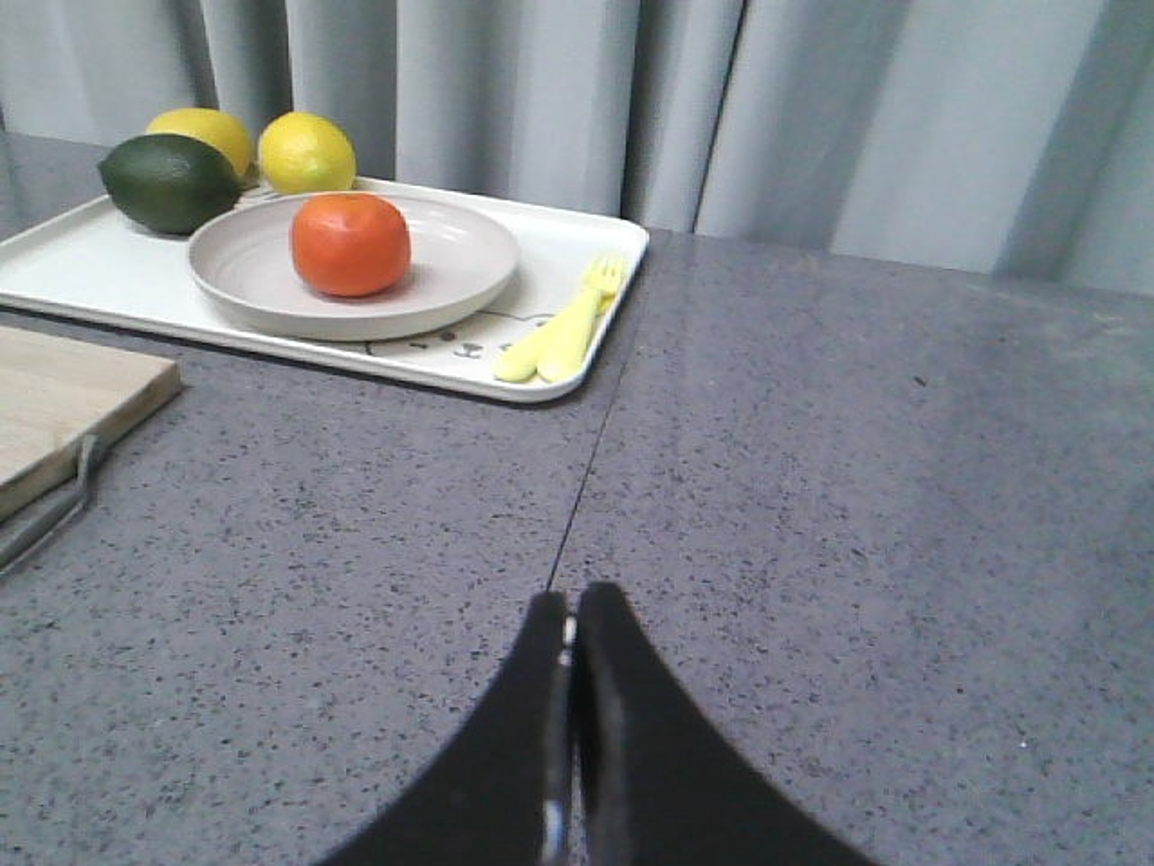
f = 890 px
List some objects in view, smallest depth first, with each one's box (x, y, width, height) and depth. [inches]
wooden cutting board: [0, 327, 182, 193], 16.1 in
white tray: [0, 179, 649, 223], 22.2 in
white plate: [188, 195, 331, 146], 22.6 in
yellow lemon: [258, 112, 99, 81], 24.7 in
yellow lemon: [146, 106, 108, 71], 25.8 in

